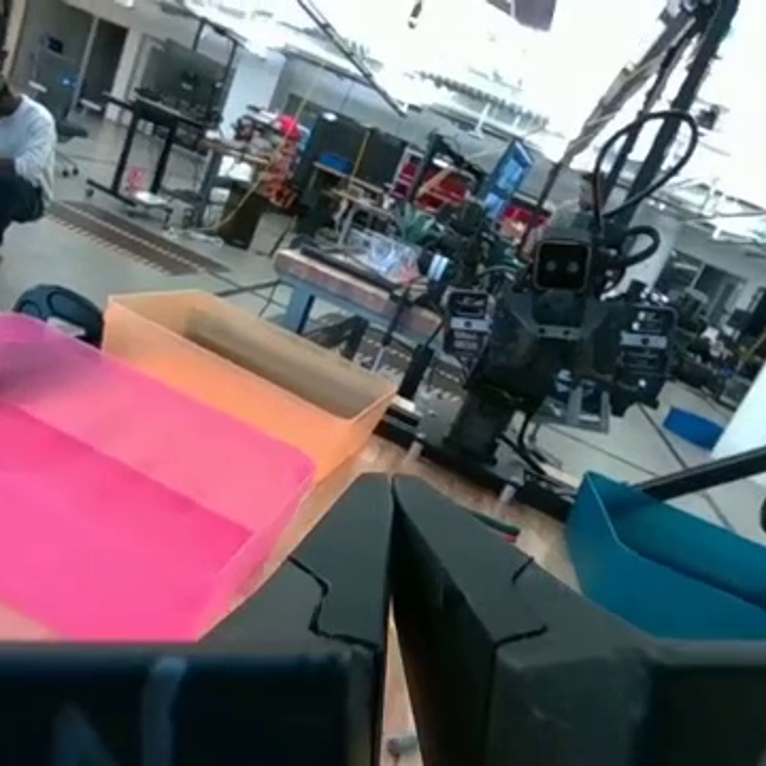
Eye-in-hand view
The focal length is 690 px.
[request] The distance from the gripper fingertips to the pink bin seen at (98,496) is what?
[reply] 38.9 cm.
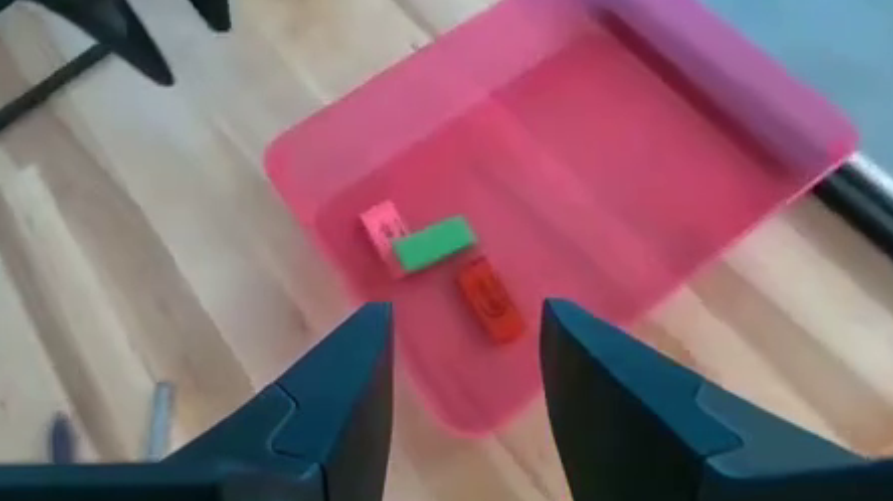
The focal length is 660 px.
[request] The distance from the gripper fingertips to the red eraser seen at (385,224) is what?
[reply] 28.0 cm.
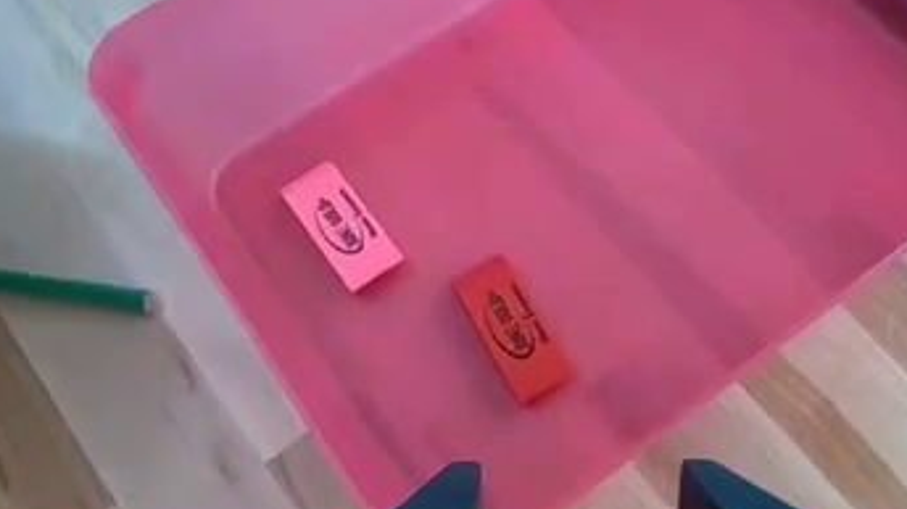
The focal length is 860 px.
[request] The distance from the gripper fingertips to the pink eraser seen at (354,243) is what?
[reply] 19.6 cm.
